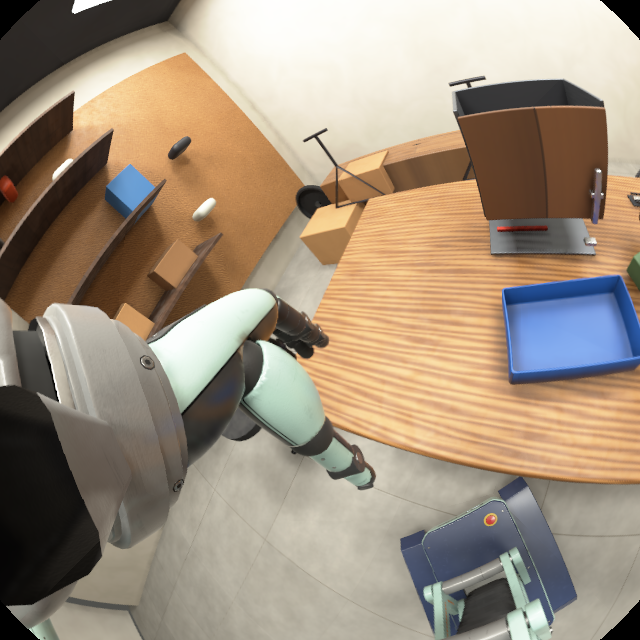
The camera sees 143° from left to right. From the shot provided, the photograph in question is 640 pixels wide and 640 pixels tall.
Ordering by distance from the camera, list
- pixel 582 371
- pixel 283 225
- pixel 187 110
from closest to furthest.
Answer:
1. pixel 582 371
2. pixel 187 110
3. pixel 283 225

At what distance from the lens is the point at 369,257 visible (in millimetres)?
706

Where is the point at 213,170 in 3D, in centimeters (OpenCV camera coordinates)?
(-87.8, -123.3, 174.0)

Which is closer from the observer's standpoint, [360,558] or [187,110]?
[360,558]

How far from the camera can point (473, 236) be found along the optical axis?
52.8 centimetres

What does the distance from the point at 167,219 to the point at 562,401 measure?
212.5cm

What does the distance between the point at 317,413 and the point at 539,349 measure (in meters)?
0.43

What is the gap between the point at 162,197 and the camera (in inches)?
57.81

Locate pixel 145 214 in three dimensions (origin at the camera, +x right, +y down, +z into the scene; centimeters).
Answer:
(-121.7, -73.6, 139.5)

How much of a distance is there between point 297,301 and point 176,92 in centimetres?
220.7

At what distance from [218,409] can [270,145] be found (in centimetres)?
276.6

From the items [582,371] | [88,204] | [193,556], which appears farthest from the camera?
[193,556]

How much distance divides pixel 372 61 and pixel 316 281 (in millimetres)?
2007

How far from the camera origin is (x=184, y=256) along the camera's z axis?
1.38m

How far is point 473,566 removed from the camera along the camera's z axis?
0.44 m

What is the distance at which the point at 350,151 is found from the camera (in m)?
2.23

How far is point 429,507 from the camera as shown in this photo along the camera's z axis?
0.80 meters

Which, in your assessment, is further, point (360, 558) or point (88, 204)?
point (88, 204)

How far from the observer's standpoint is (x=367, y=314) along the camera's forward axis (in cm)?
59.6

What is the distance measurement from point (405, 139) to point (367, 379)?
2359 mm

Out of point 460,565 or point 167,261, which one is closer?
point 460,565

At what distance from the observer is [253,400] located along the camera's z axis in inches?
3.36

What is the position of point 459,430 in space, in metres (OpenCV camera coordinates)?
(0.224, 0.178, 0.344)
